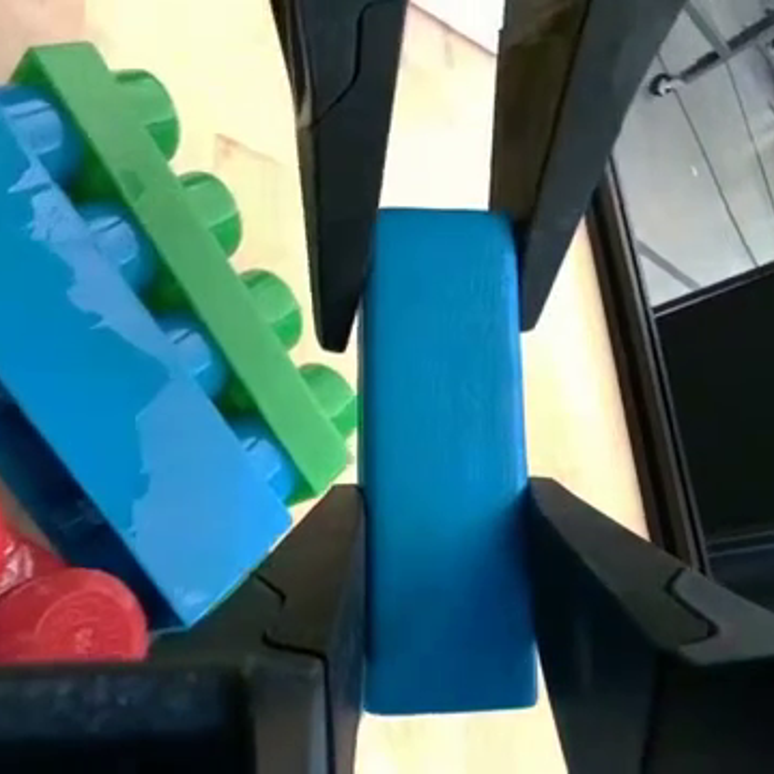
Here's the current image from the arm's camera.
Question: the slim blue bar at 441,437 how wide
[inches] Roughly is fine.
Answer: 1 in

